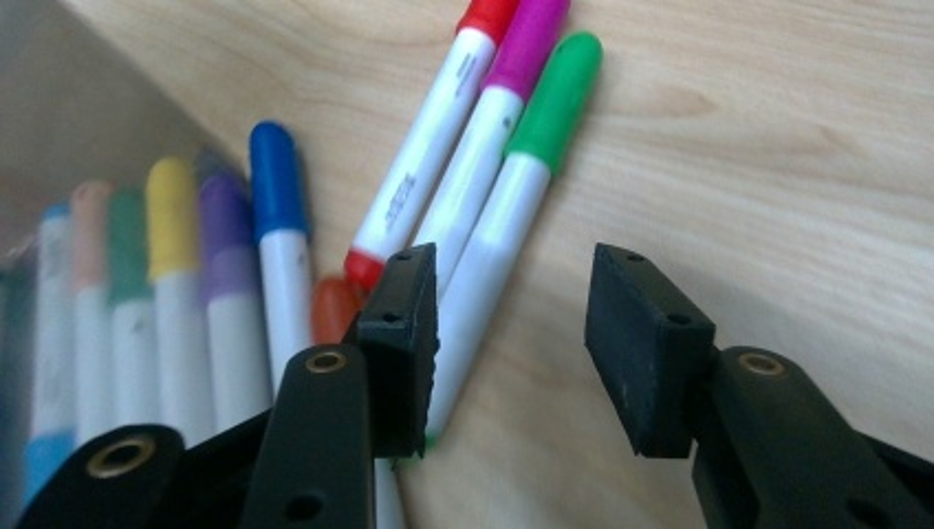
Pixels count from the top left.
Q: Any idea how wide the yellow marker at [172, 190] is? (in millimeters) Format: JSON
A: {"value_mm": 16}
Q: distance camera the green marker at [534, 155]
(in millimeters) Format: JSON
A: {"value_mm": 139}
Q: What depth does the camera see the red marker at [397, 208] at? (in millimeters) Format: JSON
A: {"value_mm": 147}
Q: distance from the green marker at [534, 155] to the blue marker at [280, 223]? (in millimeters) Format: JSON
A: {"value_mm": 83}
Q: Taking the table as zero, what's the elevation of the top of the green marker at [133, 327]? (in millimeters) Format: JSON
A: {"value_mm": 22}
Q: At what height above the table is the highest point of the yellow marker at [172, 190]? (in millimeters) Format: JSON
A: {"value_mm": 23}
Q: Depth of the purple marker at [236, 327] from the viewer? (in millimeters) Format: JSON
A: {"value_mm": 145}
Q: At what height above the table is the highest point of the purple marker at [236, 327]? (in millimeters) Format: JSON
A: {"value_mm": 20}
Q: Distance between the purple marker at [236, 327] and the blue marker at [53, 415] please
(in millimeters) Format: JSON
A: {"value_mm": 64}
